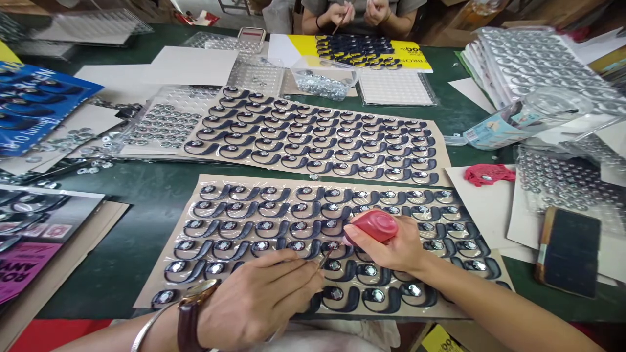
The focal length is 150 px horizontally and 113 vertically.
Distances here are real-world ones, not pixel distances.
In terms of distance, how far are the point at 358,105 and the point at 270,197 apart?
0.393 meters

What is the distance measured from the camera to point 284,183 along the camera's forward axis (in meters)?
0.296

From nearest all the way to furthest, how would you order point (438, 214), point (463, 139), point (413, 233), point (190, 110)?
point (413, 233) → point (438, 214) → point (190, 110) → point (463, 139)

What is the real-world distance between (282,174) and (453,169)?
1.180ft

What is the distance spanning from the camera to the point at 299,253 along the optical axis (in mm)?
243

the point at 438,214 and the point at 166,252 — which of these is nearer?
the point at 166,252

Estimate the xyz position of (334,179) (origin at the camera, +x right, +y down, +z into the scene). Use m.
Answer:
(0.031, 0.015, 0.315)

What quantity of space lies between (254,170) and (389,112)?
40.7 cm

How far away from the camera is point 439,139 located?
1.189 ft

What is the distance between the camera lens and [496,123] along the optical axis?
315 mm

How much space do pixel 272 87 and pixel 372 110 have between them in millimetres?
275

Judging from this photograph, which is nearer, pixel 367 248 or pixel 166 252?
pixel 367 248

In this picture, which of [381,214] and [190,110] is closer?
[381,214]

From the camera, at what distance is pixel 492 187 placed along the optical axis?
1.011ft

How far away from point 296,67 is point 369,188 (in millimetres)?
513

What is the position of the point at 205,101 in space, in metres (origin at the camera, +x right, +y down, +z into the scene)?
(-0.256, -0.215, 0.341)

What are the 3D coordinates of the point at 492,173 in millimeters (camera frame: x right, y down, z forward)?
(359, -1, 314)

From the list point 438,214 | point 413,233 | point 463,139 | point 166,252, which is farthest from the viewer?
point 463,139

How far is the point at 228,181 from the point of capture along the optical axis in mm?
291

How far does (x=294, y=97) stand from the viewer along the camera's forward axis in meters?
0.414

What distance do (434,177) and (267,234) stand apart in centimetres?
35.5

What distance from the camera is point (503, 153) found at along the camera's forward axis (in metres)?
0.363

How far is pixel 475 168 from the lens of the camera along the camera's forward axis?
318mm
